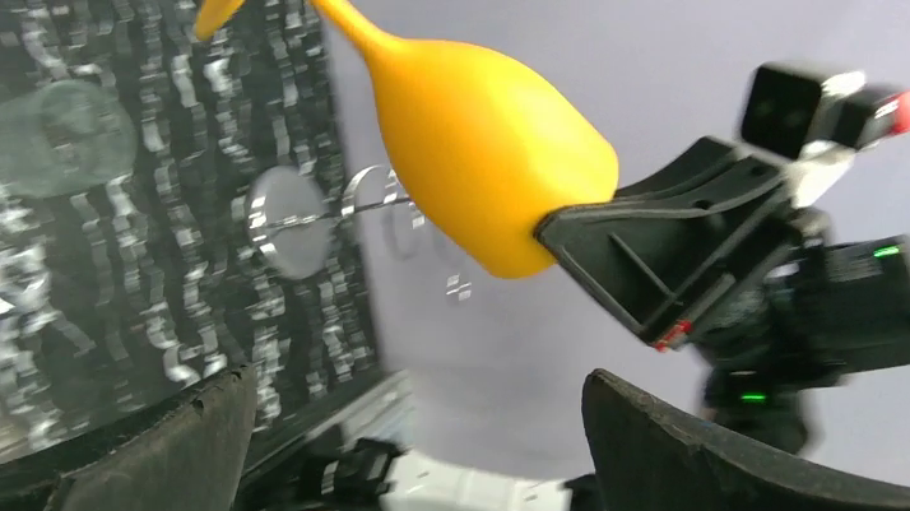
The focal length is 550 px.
Prompt: Tool tip moves 14 cm along its heading. Still short of the wrench at pixel 9,277 afterwards?
Response: yes

Prompt: Lateral offset direction of the wrench at pixel 9,277 relative to the TCP: left or right?
Response: left

